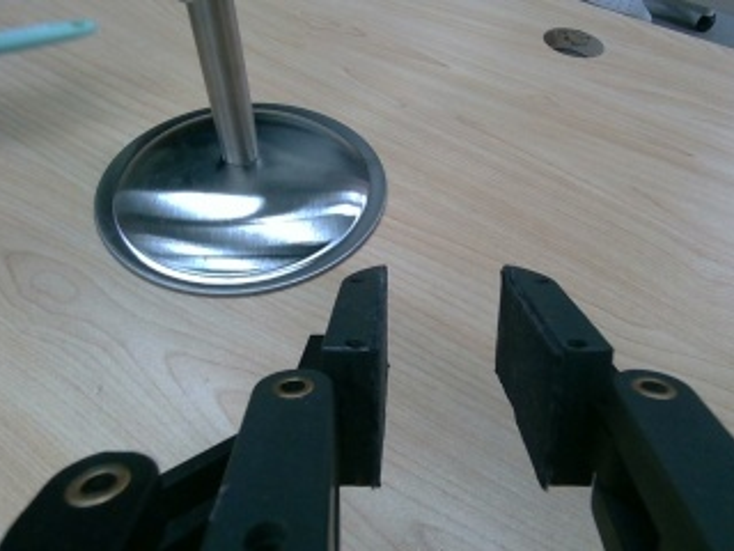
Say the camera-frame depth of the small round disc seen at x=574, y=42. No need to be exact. 15 in
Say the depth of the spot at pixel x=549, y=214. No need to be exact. 10 in
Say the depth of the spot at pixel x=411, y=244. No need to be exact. 10 in
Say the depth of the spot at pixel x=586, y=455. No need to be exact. 3 in
